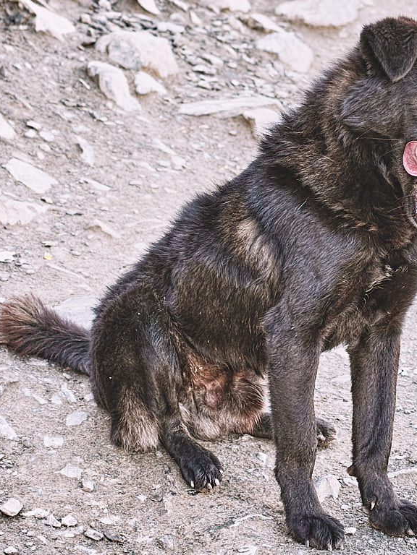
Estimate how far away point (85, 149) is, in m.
6.711
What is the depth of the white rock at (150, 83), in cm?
764.8
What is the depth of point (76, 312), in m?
5.051
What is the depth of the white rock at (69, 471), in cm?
379.3
